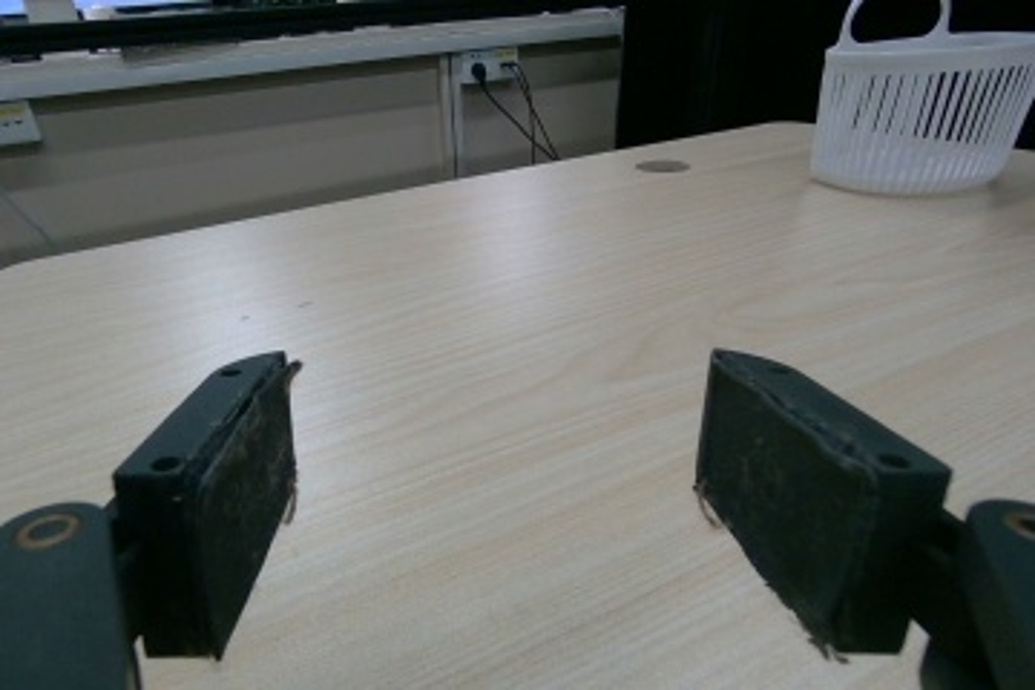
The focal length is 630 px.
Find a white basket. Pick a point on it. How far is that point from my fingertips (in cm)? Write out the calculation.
Where the fingertips would meet: at (501, 386), depth ≈ 11.4 cm
White basket: at (924, 96), depth ≈ 40.1 cm
Forward = object depth - fingertip depth = 40.1 - 11.4 = 28.7 cm
Right of the fingertips ≈ 29.8 cm
Down from the fingertips ≈ -16.9 cm
Total distance = √(forward² + right² + down²) = √(28.7² + 29.8² + (-16.9)²) = 44.7 cm
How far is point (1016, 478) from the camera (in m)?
0.20
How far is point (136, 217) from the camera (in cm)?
147.1
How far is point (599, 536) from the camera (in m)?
0.19
